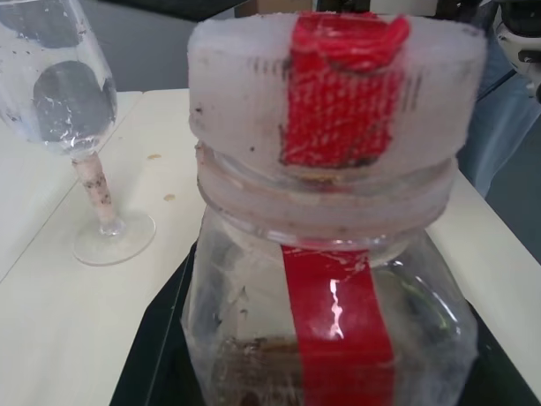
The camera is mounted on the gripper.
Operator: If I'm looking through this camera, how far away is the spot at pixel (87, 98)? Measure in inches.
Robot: 8.1 inches
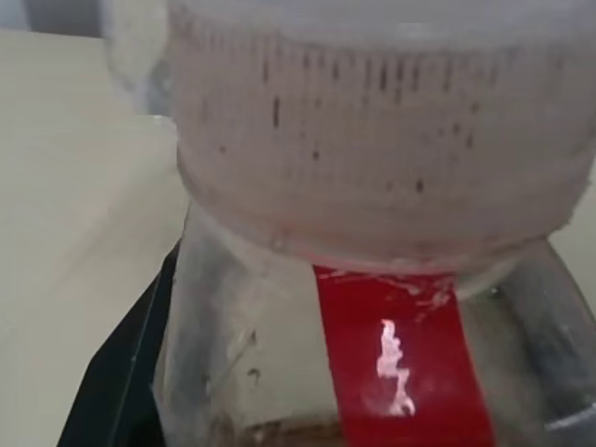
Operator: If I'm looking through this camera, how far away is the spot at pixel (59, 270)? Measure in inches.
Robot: 12.6 inches
